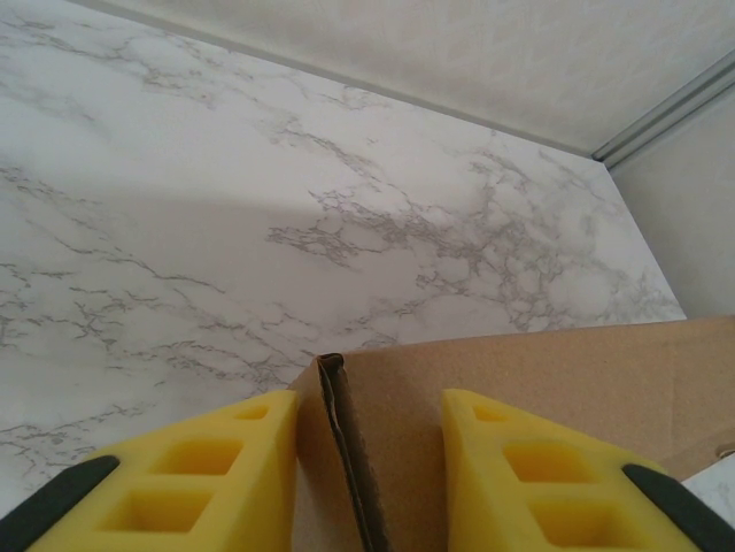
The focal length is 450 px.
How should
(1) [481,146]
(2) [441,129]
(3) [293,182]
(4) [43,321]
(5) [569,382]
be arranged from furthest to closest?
(1) [481,146] > (2) [441,129] > (3) [293,182] > (4) [43,321] > (5) [569,382]

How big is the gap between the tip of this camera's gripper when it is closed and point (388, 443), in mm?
9

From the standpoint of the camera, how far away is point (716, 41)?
535mm

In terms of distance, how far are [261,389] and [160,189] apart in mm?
130

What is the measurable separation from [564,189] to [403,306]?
34.3cm

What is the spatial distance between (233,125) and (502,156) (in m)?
0.31

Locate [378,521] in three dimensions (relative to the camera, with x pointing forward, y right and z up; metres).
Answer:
(0.079, 0.002, -0.044)

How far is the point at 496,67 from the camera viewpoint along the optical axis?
48.3 cm

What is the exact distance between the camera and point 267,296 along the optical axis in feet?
0.88

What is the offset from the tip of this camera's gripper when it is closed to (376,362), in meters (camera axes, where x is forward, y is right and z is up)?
(0.003, 0.001, 0.010)

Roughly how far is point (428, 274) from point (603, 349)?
21.0 cm

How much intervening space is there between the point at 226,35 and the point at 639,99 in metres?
0.54

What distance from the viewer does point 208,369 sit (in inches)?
9.05

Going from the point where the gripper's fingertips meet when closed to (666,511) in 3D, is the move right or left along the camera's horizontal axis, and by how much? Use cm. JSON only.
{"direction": "right", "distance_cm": 3.5}

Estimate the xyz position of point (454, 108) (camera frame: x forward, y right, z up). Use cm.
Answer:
(52.7, 10.4, 19.4)

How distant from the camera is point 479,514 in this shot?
0.06 meters

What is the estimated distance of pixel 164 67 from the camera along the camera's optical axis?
30.5 centimetres

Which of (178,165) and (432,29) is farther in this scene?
(432,29)

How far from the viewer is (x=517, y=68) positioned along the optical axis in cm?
49.3

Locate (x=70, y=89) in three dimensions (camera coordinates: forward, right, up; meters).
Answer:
(0.260, -0.173, 0.108)

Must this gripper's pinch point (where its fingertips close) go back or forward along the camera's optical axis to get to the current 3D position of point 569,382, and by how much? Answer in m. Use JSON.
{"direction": "forward", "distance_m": 0.032}

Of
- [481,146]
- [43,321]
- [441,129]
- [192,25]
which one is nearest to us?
[43,321]

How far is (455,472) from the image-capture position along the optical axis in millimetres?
78

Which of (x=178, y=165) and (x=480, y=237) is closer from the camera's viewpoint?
(x=178, y=165)

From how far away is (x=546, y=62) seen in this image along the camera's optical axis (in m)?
0.50

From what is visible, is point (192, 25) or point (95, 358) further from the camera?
point (192, 25)

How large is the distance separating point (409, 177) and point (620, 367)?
0.915ft
